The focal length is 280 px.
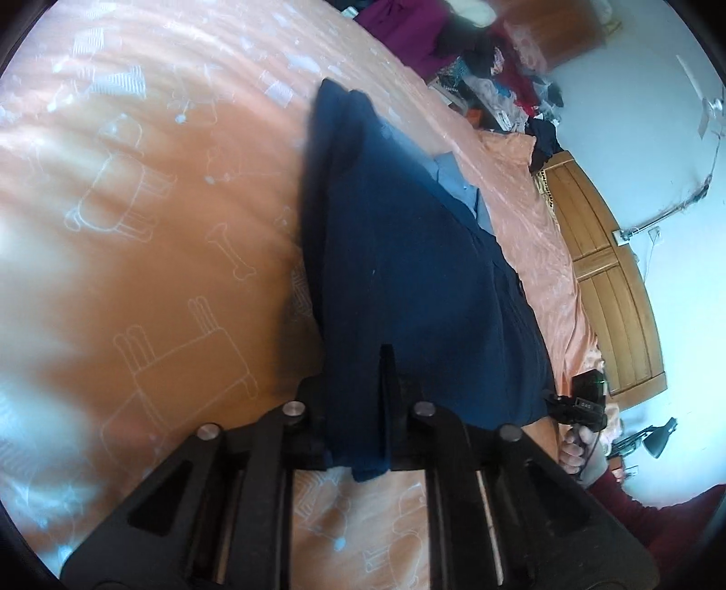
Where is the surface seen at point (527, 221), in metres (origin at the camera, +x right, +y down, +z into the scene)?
(0.590, -0.242, 0.819)

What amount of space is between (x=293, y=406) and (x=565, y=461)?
562 mm

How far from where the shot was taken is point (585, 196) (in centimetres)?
108.4

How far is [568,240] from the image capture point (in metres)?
1.116

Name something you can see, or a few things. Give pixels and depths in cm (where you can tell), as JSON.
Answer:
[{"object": "wooden headboard", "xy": [603, 277]}, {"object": "orange bedspread", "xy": [135, 226], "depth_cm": 6.5}, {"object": "dark navy garment", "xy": [399, 272]}]

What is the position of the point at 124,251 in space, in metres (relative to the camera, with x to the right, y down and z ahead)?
(-0.068, -0.012, 0.060)

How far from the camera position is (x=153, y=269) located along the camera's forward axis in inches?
2.64

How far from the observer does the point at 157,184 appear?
0.240ft

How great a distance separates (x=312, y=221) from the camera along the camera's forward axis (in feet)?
0.426

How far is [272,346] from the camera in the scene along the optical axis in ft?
0.311

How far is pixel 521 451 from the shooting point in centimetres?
5.4

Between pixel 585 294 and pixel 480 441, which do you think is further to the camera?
pixel 585 294

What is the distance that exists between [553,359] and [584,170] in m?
1.359

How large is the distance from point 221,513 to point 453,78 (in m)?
1.663

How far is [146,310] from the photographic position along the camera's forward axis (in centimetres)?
6.3

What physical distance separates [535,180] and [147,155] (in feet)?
5.535

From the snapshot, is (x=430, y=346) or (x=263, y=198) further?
(x=430, y=346)

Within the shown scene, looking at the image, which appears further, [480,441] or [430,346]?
[430,346]
